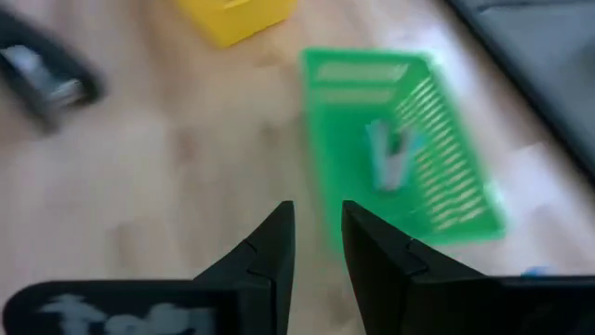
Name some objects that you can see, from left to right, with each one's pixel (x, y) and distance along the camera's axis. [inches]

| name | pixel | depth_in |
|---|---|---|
| black plastic object | [59, 61] | 8.4 |
| small white plastic object | [390, 167] | 10.0 |
| green plastic basket | [445, 199] | 9.1 |
| black plastic object | [546, 48] | 15.4 |

